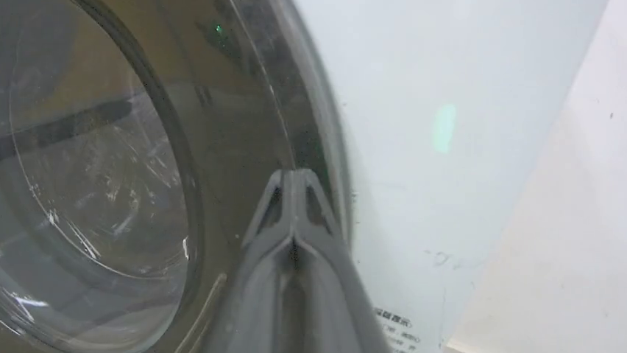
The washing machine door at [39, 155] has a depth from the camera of 28.7 cm.
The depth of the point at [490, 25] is 14.3 cm.
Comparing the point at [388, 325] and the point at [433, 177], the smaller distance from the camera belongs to the point at [433, 177].
